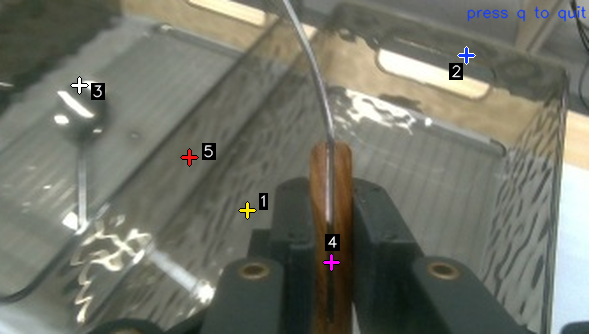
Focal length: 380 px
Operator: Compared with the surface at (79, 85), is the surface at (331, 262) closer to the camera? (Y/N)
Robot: Y
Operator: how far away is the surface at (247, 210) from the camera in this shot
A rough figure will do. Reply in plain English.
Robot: I'd say 24 centimeters.
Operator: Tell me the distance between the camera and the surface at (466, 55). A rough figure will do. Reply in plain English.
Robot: 26 centimeters from the camera.
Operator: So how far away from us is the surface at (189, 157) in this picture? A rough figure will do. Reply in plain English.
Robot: Estimated at 21 centimeters.
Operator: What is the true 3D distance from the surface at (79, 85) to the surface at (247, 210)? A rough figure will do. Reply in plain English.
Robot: Best guess: 18 centimeters.
